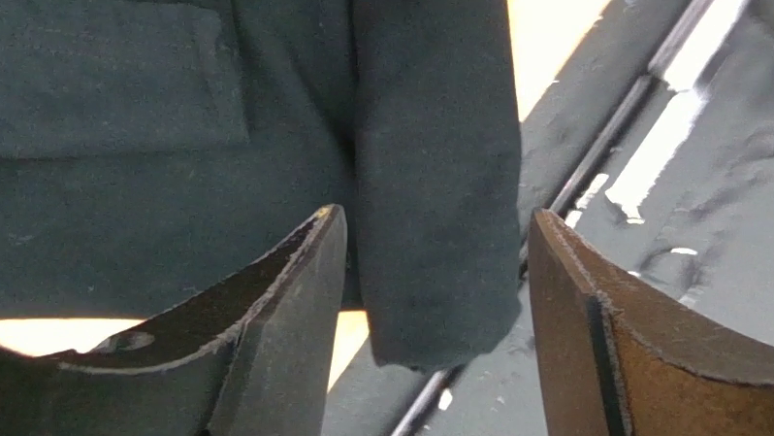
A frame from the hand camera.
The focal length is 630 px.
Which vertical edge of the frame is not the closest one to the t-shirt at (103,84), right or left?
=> right
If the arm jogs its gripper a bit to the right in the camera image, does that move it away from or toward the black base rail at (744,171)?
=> toward
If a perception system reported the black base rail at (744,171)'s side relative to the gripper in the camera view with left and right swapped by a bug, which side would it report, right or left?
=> left
